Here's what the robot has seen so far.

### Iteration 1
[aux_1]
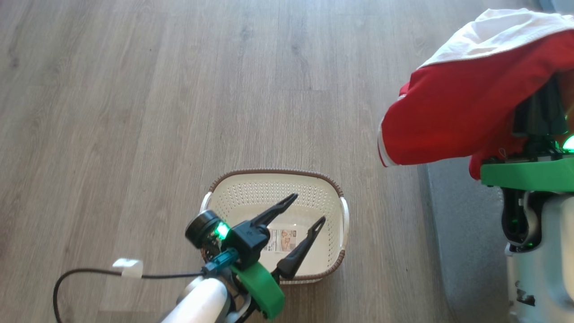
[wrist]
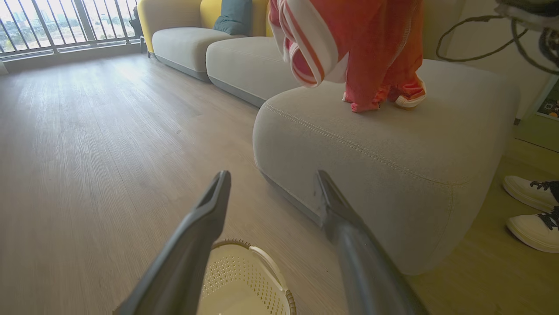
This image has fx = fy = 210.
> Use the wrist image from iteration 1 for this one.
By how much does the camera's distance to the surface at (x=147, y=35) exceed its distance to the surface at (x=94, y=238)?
1.832 metres.

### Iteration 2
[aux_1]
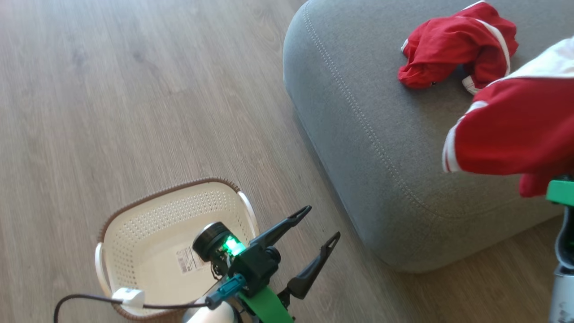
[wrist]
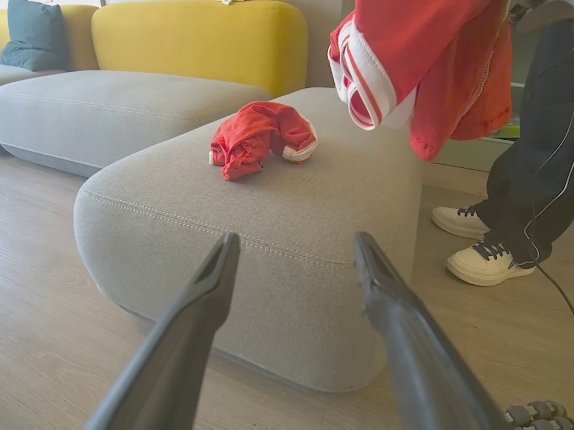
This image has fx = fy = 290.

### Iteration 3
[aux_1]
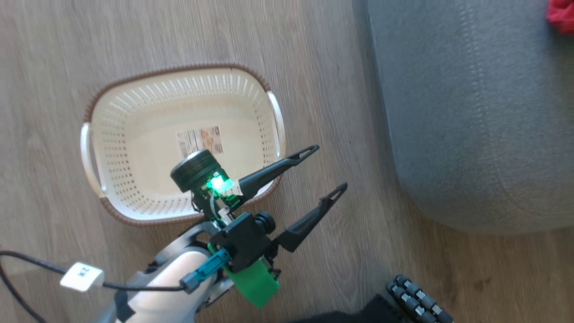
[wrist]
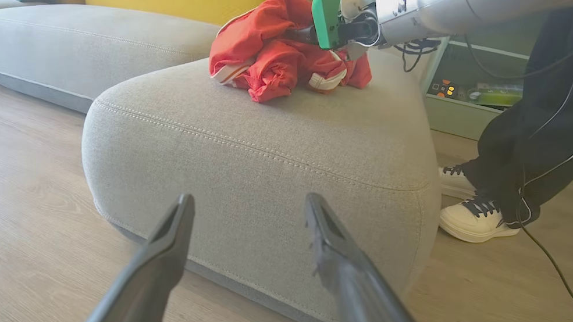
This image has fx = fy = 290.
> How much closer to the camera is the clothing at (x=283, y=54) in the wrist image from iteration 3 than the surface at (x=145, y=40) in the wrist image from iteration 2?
0.975 metres.
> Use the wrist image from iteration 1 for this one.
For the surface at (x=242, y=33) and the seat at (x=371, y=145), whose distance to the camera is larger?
The surface at (x=242, y=33).
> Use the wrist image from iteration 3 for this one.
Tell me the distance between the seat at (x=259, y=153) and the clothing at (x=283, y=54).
0.145 metres.
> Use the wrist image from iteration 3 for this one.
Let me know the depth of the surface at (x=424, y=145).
0.426 metres.
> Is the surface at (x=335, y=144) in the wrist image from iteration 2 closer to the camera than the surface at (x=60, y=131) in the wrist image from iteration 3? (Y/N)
Y.
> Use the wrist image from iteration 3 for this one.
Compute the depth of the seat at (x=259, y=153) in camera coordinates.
0.370 metres.
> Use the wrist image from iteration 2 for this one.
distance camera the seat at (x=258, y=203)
0.422 metres.
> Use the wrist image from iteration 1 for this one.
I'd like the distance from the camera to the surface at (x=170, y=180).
0.849 metres.
